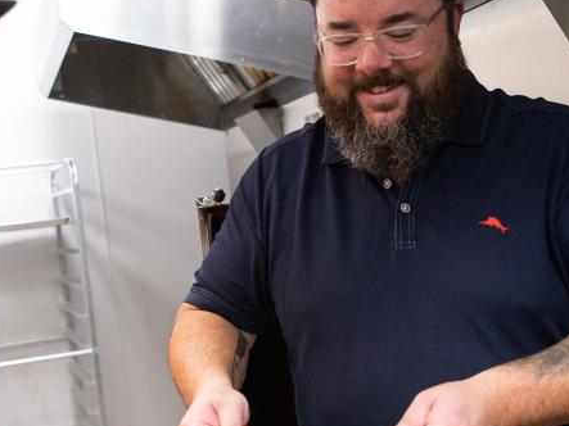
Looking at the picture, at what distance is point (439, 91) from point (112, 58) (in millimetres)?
2064

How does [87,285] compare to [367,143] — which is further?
[87,285]

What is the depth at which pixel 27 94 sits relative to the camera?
3833 millimetres

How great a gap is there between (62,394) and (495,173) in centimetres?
311

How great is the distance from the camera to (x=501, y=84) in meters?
2.10

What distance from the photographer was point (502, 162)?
1242 millimetres

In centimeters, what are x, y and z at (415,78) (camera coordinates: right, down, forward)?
(21, -21, 128)

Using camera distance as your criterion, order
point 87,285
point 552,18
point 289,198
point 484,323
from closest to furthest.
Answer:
point 484,323
point 289,198
point 552,18
point 87,285

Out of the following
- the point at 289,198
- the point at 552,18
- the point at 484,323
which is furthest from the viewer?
the point at 552,18

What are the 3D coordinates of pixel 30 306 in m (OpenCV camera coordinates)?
(-1.23, 0.45, 3.76)

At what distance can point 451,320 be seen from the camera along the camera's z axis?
1167 mm

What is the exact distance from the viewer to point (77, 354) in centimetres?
332

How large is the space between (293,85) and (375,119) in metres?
1.73

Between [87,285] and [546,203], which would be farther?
[87,285]

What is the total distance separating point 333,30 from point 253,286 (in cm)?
46

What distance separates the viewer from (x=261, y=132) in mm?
3342

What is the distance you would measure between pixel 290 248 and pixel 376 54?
13.4 inches

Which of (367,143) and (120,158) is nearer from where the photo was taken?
(367,143)

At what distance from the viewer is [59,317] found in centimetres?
382

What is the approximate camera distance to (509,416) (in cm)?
96

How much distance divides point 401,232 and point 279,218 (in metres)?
0.23

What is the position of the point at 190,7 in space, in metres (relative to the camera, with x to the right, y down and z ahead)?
(-0.26, -0.57, 2.24)

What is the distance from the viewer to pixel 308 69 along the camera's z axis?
2.28 metres
